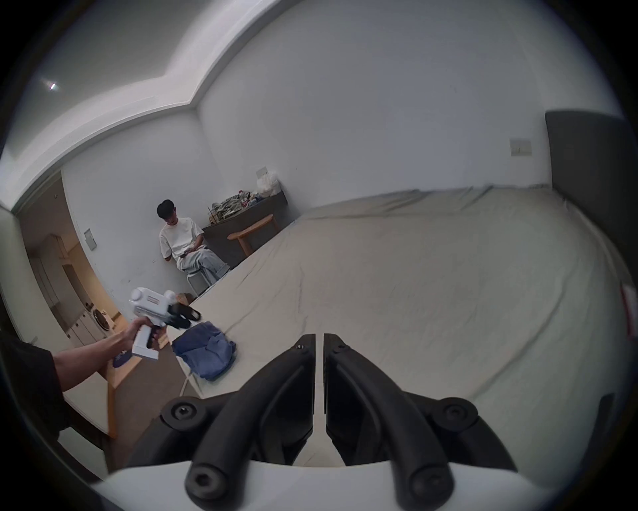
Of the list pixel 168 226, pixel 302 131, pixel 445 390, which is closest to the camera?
pixel 445 390

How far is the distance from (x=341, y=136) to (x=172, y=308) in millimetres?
1409

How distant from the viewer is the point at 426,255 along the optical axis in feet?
1.847

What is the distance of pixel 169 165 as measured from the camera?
161.2 cm

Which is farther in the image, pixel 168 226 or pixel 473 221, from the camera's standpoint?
pixel 168 226

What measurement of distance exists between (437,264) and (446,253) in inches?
2.75

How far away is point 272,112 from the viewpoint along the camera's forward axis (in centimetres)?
131.9

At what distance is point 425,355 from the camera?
30.2 cm

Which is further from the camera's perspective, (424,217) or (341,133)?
(341,133)

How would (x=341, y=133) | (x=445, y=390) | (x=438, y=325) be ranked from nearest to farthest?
(x=445, y=390) → (x=438, y=325) → (x=341, y=133)

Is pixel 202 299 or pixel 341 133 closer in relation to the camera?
pixel 202 299

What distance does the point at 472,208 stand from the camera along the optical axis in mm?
696

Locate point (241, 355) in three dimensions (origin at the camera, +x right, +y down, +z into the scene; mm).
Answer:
(-222, 282, 461)

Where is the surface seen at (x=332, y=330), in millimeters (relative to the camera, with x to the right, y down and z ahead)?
(34, 186, 449)

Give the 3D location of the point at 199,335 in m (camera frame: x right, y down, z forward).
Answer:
(-0.346, 0.227, 0.444)

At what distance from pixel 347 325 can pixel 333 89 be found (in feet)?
4.781

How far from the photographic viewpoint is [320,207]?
158.8 cm

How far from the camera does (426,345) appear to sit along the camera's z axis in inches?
12.52

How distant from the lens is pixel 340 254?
0.777 metres

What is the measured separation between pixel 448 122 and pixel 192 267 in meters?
2.250

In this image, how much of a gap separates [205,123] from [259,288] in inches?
93.85

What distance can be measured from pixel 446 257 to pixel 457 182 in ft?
2.715

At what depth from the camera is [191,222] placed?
173.3cm
